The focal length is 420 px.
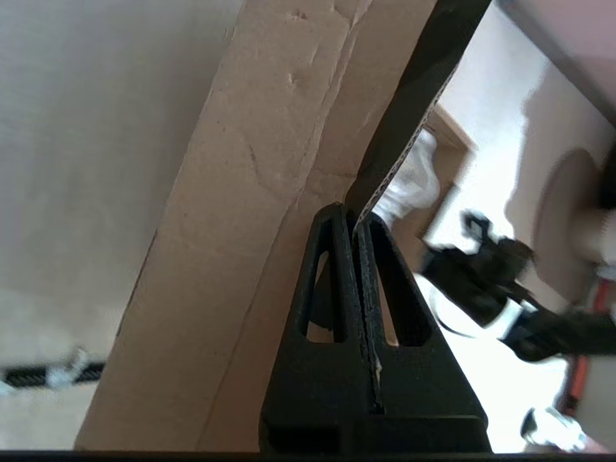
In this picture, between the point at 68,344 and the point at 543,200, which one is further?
the point at 543,200

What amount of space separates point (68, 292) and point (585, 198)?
122.3 cm

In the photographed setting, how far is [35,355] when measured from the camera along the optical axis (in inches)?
16.44

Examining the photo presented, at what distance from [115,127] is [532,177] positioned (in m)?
0.890

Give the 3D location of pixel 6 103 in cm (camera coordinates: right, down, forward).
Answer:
(-27.2, -11.5, 37.8)

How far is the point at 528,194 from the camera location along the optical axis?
94.9cm

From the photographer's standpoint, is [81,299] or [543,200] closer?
[81,299]

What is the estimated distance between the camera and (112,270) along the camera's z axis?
1.374 ft

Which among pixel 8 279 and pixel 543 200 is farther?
pixel 543 200

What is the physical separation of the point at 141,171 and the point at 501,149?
2.421 feet

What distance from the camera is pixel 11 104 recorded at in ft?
1.244

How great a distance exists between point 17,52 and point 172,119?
0.140 metres

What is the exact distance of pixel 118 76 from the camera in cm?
39.1

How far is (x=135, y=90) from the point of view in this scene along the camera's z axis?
1.305 feet

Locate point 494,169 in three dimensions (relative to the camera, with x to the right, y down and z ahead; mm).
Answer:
(386, -127, 862)

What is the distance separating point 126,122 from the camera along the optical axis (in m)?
0.400

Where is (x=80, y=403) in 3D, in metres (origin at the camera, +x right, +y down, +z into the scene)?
(-0.266, 0.203, 0.486)

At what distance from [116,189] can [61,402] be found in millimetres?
268

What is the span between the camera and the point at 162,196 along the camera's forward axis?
0.414 metres

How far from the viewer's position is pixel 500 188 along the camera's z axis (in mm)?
883

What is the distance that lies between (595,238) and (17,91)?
1264 millimetres
